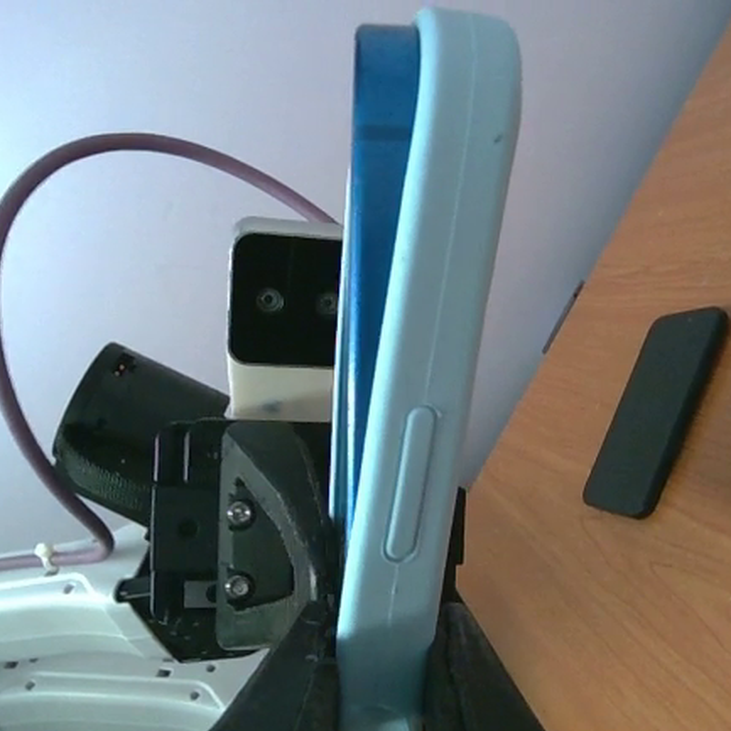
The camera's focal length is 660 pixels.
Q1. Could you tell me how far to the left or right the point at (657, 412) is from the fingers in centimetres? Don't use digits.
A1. Eighteen centimetres to the right.

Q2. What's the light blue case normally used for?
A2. It's normally used to protect a phone from drops and scratches.

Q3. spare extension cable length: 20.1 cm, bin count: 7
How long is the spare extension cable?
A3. The spare extension cable is 20.1 cm long.

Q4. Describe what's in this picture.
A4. A gripper holds a phone in a light blue case upright, with a camera module and a curved cable behind it and a black rectangular object lying on a wood-grain surface to the right.

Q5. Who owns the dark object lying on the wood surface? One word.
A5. Unknown

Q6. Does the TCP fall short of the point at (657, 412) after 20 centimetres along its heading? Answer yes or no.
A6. Yes.

